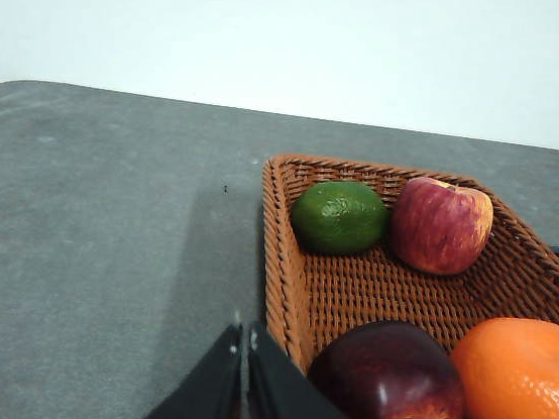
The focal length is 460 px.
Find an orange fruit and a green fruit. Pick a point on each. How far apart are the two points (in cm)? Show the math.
Orange fruit: pixel (511, 387), depth ≈ 20.6 cm
Green fruit: pixel (341, 215), depth ≈ 34.2 cm
Offset across the image ≈ 9.4 cm
Depth offset = 34.2 − 20.6 = 13.6 cm
Distance = √(offset across the image² + depth offset²) = √(9.4² + 13.6²) = 16.5 cm
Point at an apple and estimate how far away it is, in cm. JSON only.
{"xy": [439, 225], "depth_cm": 32.9}
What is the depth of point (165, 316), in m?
0.303
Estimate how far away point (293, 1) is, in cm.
64.8
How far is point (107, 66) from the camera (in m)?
0.698
